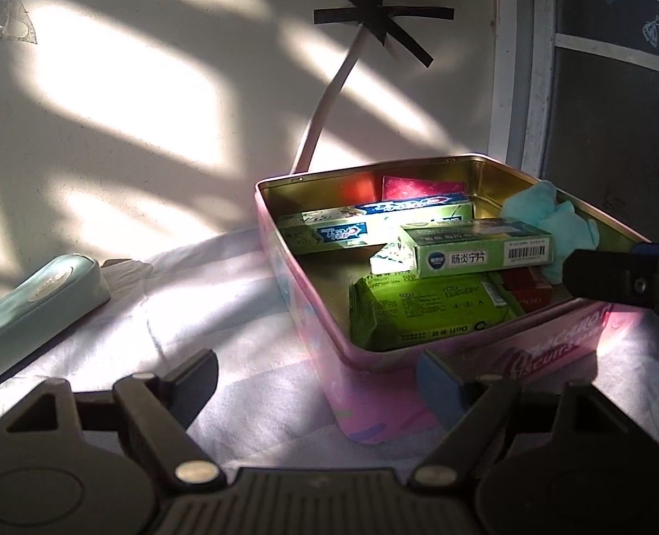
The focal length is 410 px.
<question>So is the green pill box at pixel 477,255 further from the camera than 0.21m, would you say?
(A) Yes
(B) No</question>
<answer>A</answer>
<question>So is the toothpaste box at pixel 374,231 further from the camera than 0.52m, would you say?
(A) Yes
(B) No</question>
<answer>B</answer>
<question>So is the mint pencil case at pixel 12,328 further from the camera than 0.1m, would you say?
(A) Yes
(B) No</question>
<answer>A</answer>
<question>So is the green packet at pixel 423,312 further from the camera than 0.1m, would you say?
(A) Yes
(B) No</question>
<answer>A</answer>
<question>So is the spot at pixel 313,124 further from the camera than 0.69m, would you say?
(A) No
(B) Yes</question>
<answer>A</answer>
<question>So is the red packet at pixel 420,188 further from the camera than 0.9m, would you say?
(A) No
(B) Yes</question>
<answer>A</answer>
